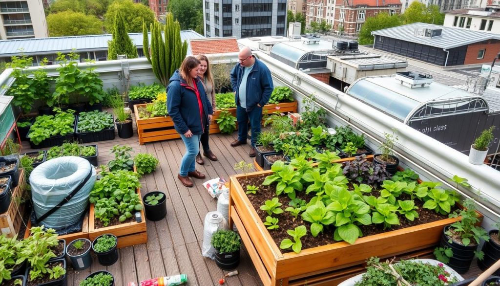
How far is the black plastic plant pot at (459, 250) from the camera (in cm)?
255.3
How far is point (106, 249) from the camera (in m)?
2.926
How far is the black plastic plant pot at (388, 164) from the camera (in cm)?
344.7
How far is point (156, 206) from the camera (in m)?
3.496
